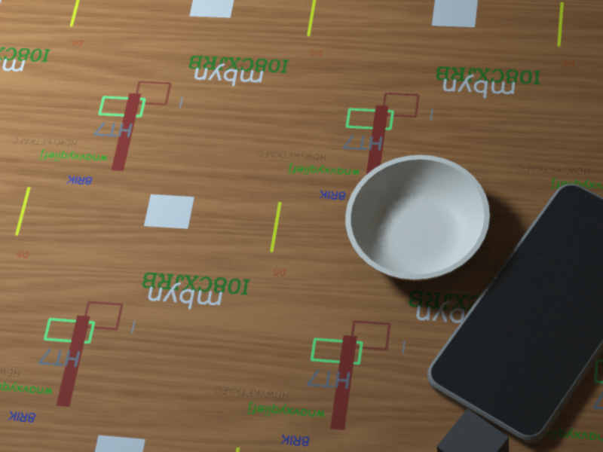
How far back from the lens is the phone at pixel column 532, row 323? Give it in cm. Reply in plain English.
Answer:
The camera is 86.9 cm from the phone at pixel column 532, row 323.
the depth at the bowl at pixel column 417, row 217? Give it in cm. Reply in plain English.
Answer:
Somewhere near 91.7 cm.
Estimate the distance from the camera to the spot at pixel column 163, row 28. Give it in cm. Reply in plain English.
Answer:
Depth: 101.4 cm.
